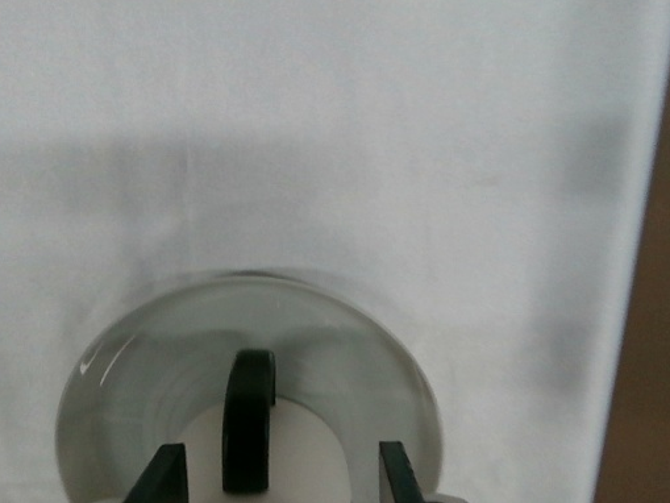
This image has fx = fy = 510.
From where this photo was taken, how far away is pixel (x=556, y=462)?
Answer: approximately 25.5cm
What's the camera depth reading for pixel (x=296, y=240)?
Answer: approximately 22.4cm
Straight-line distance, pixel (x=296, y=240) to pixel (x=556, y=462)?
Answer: approximately 17.3cm
